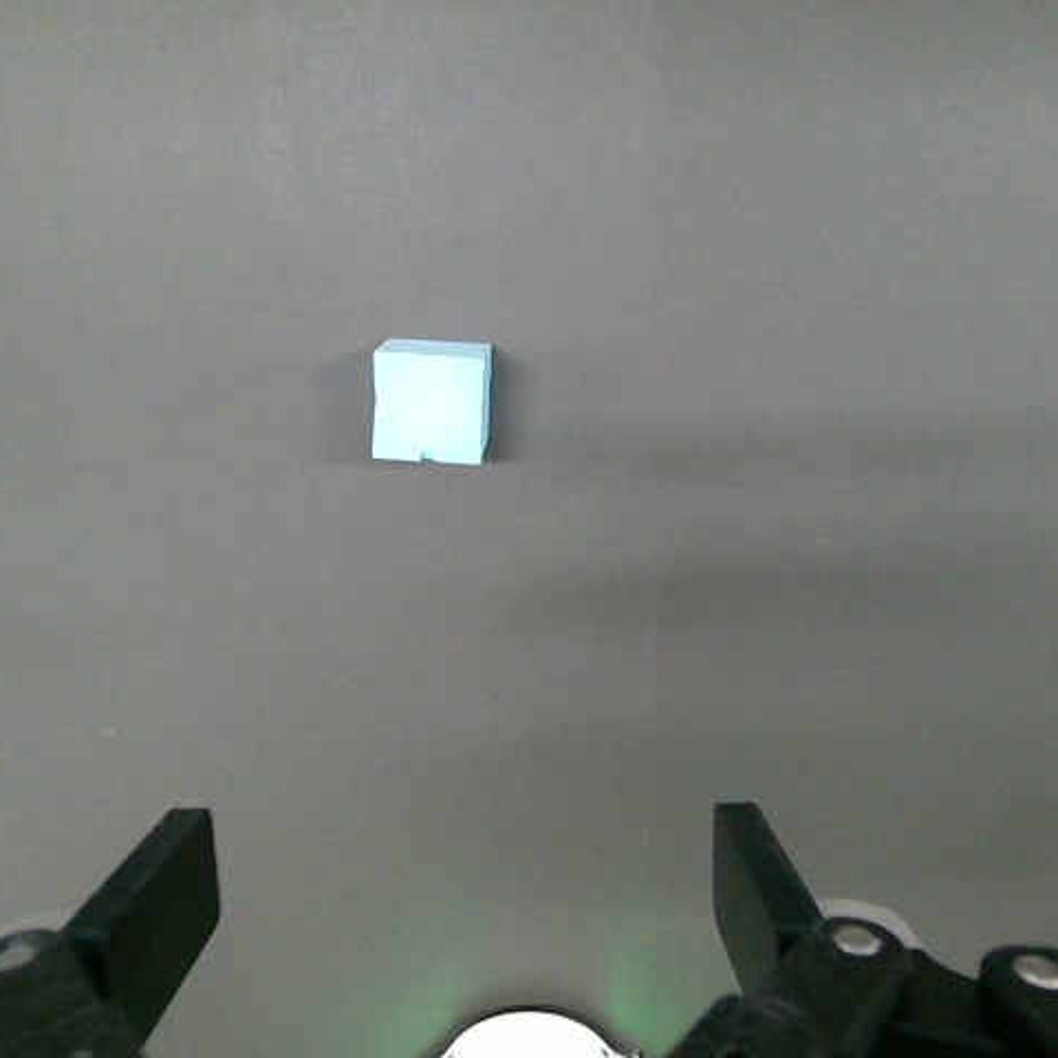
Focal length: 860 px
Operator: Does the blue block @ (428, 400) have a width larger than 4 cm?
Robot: yes
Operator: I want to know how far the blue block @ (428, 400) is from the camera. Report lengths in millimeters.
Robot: 469
